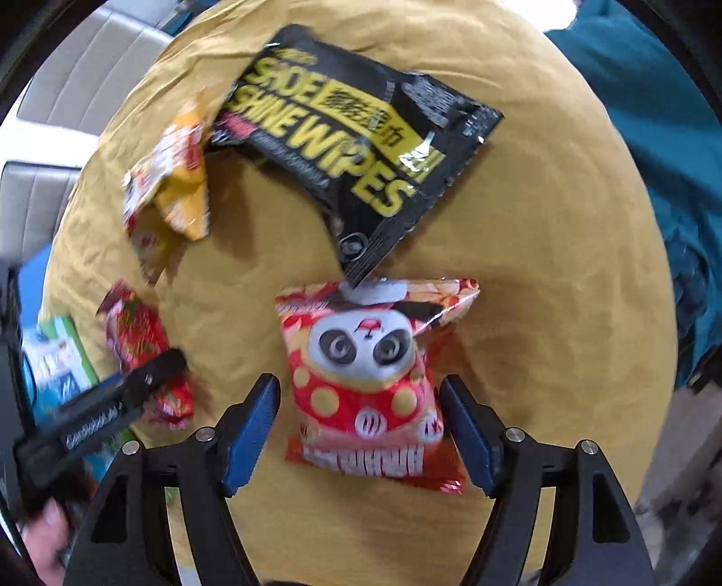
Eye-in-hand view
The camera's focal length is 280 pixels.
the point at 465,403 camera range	8.9 cm.
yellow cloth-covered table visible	YES.
